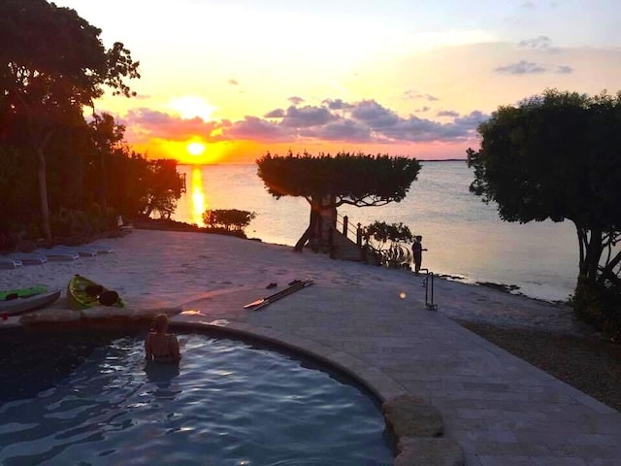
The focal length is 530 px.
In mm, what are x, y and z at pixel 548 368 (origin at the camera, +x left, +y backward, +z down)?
(-4383, -9812, 2490)

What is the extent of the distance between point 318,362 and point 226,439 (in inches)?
118

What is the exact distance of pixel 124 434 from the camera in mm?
7699

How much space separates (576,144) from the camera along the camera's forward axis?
16938mm

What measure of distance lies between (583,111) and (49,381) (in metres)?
16.8

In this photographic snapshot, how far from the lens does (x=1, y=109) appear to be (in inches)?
986

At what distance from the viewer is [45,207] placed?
81.4 ft

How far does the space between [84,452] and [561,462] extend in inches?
240

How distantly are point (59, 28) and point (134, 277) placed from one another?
41.8 ft

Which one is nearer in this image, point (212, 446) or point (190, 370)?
point (212, 446)

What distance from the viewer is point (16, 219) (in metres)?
25.6

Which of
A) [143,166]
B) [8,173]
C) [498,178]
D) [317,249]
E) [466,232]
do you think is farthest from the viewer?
[466,232]

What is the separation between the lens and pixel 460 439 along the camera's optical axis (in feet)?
22.4

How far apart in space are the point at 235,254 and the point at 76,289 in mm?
11911

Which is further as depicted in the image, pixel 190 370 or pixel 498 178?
pixel 498 178

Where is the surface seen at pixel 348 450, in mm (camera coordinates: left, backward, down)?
(-520, -7234, 2955)

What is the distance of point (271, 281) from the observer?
736 inches

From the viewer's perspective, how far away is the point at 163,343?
10211mm

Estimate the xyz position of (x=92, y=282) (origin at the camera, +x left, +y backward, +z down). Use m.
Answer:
(5.90, -14.45, 1.35)

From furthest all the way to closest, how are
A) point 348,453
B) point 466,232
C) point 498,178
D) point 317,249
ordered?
point 466,232
point 317,249
point 498,178
point 348,453

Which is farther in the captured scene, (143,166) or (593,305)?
(143,166)

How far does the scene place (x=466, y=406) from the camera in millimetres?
7875

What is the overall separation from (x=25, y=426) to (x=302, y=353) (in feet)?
16.0
